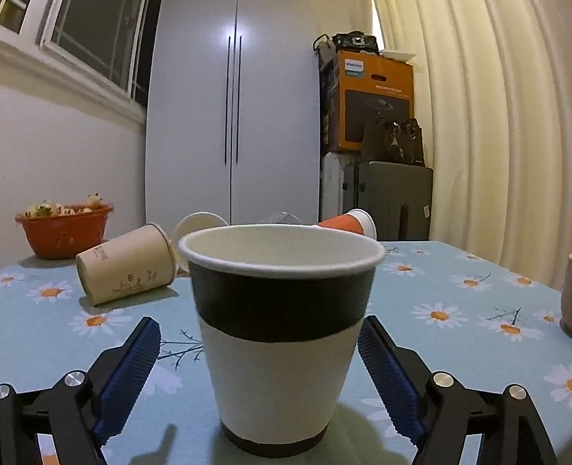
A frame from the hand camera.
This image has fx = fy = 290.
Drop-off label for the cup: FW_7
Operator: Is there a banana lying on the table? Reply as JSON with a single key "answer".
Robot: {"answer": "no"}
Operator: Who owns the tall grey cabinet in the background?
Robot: Can't tell from the photo.
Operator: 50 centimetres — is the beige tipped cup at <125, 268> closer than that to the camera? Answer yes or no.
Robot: Yes
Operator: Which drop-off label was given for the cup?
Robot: The cup's drop-off label is FW_7.
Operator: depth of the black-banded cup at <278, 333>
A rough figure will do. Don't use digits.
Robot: Eight centimetres
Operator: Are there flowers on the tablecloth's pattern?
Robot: Yes, there are.
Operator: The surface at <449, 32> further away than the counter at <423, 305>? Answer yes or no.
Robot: Yes
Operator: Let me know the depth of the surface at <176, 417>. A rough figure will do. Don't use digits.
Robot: Eleven centimetres
